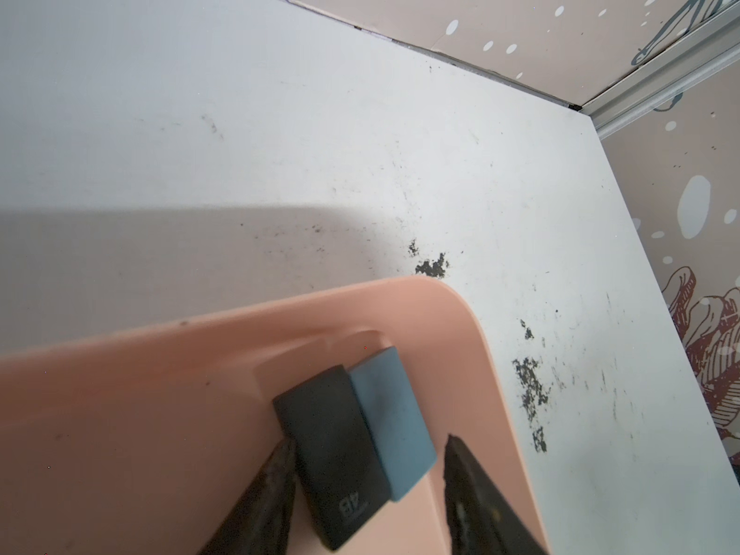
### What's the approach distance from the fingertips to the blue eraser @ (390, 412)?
The blue eraser @ (390, 412): 1.8 cm.

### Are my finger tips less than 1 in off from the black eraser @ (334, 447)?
Yep.

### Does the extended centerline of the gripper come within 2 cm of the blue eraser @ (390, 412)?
Yep.

